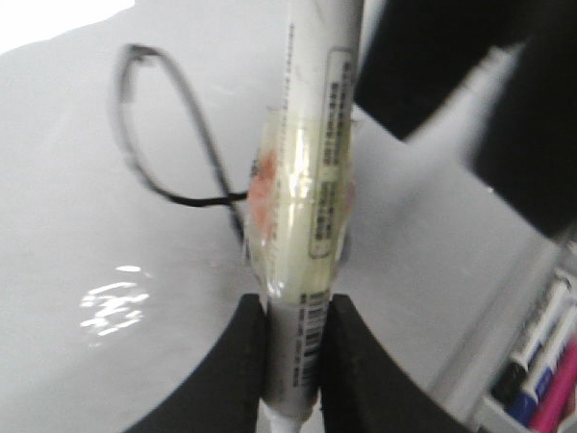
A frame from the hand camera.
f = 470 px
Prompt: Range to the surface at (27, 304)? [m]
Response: Roughly 0.140 m.

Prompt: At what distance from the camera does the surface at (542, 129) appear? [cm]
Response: The surface at (542, 129) sits about 10.7 cm away.

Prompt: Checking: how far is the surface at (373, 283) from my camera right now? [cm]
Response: Roughly 19.1 cm from the viewpoint.

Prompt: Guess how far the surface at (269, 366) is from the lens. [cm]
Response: Roughly 10.5 cm.

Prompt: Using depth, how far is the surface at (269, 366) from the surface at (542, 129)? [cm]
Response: Straight line: 8.1 cm.

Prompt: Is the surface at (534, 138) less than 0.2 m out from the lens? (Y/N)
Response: Y

